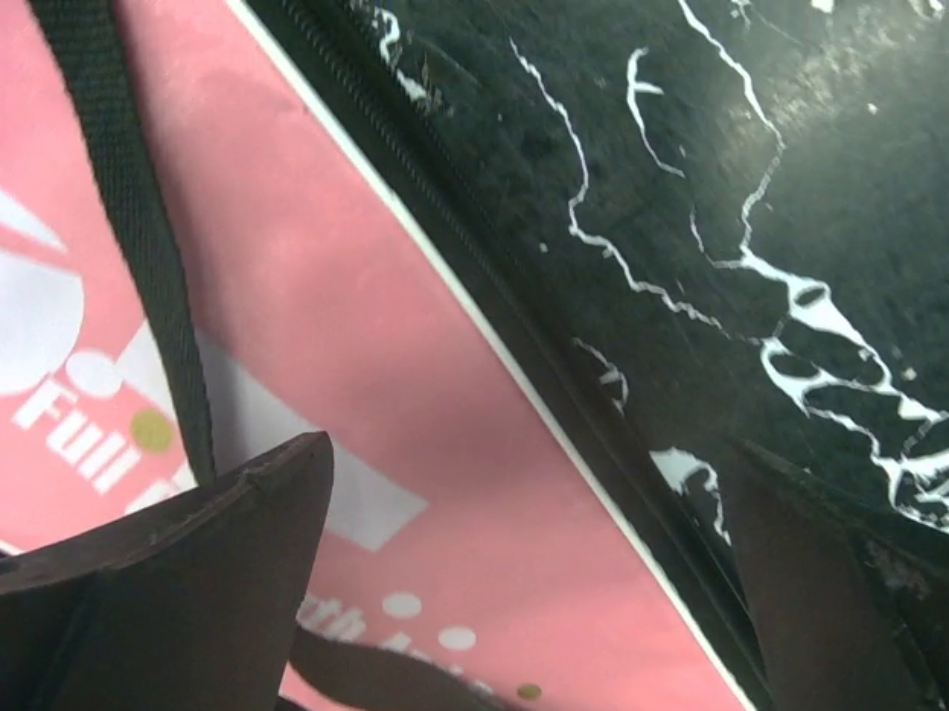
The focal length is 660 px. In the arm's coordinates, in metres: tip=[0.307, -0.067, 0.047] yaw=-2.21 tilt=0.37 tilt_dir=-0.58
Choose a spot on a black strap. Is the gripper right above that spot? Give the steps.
Black strap: at (377, 681)
Going straight down, the gripper lands at: (526, 412)
Gap right in the image: about -0.047 m
Gap up in the image: about -0.098 m
Image right, in the arm's axes = (cos(yaw), sin(yaw)) = (cos(-2.21), sin(-2.21)) = (-0.597, -0.803)
Image up, in the arm's axes = (-sin(yaw), cos(yaw)) = (0.803, -0.597)
Move = gap right * image right + gap up * image up = -0.047 * (-0.597, -0.803) + (-0.098) * (0.803, -0.597) = (-0.051, 0.096) m
Target = tip + move = (0.307, -0.067) + (-0.051, 0.096) = (0.256, 0.029) m
Distance to move = sqrt((-0.051)^2 + 0.096^2) = 0.109 m
Lined up (within 0.02 m)? 0.109 >= 0.02, so no
